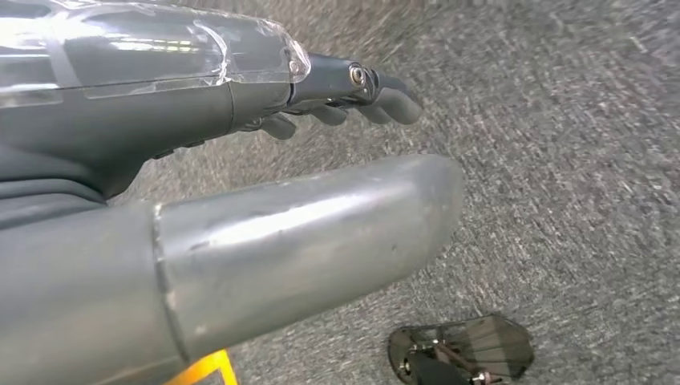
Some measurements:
Find the real distance, not the image one, between the point at (x=639, y=83) and the point at (x=591, y=326). Measure in mm.
Answer: 248mm.
Which is at less depth: the point at (x=591, y=326) or the point at (x=309, y=134)?
Answer: The point at (x=591, y=326).
what is distance of the point at (x=443, y=100) to the camera
Measure in mm.
Answer: 439mm.
Between the point at (x=653, y=130) and the point at (x=524, y=246), how far is it, in mm?
Answer: 164mm.
Estimate the distance between the camera and the point at (x=524, y=246). Measure in mm.
Answer: 380mm.
Quick one: depth of the point at (x=642, y=257), in mm?
Answer: 330mm.
How far is the point at (x=443, y=100) to the point at (x=309, y=134), in mm?
Answer: 205mm.
